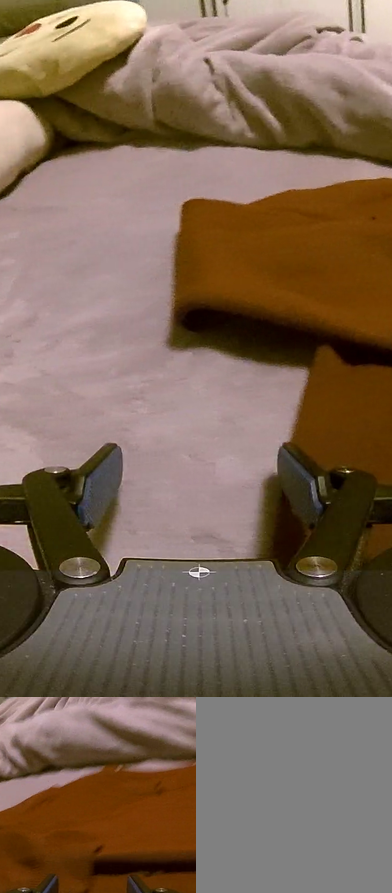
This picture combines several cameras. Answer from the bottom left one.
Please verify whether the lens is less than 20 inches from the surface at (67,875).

yes

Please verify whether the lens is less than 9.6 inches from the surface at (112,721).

no

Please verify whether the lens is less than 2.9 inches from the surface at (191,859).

no

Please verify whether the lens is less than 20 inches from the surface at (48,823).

yes

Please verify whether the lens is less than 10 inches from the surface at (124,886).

yes

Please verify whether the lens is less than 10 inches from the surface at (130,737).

no

